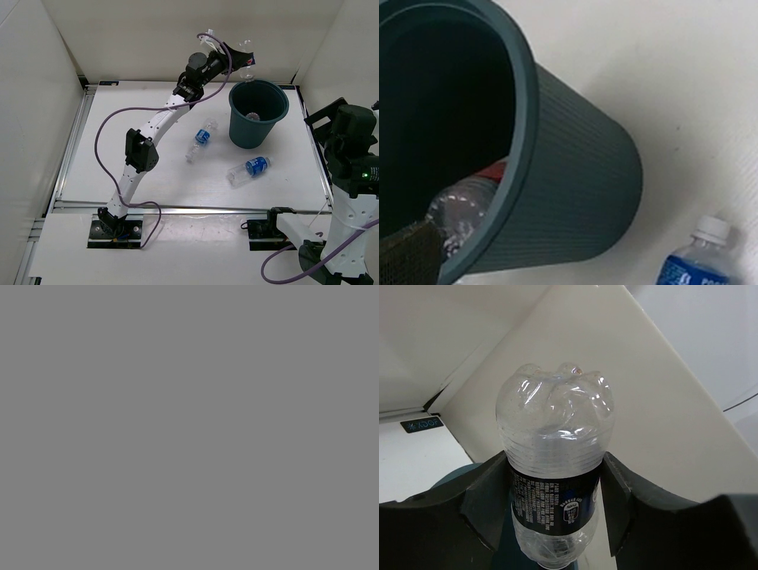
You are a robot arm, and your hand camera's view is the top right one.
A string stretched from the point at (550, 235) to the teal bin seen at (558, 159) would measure 7.0 cm.
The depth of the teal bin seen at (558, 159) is 40.4 cm.
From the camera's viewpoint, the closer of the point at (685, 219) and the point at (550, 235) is the point at (550, 235).
